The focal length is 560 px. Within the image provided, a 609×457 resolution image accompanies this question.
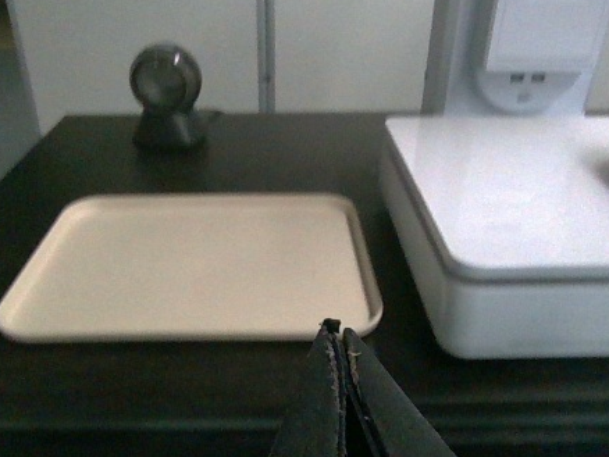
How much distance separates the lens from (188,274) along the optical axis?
489 millimetres

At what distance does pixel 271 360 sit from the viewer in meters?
0.399

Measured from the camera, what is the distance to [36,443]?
14.32 inches

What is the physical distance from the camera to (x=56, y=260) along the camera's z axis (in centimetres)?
50.3

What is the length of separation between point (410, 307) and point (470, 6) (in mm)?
356

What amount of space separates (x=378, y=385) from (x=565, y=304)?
0.320 m

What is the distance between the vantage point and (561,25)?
0.587m

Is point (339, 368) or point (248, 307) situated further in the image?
point (248, 307)

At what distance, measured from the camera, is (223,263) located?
1.645 feet

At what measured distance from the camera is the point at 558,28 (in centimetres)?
58.8

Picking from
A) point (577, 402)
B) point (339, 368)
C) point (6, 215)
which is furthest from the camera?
point (6, 215)

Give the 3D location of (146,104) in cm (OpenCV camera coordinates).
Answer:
(-20.4, -16.0, 71.6)

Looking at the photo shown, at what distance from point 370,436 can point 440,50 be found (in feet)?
2.131

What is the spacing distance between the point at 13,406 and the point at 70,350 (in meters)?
0.055

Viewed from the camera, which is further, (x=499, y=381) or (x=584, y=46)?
(x=584, y=46)

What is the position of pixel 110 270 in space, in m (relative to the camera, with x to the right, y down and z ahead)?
(-0.172, 0.037, 0.492)

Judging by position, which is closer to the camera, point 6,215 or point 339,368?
point 339,368

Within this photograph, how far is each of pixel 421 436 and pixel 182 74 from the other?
0.680 meters

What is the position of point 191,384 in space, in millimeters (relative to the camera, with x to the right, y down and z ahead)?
(-78, 107, 381)

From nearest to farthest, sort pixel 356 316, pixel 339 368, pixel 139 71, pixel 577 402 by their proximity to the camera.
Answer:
1. pixel 339 368
2. pixel 577 402
3. pixel 356 316
4. pixel 139 71

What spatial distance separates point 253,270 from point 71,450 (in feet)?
0.661

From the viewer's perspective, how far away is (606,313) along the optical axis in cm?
36.5

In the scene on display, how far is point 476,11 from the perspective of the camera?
0.605 meters
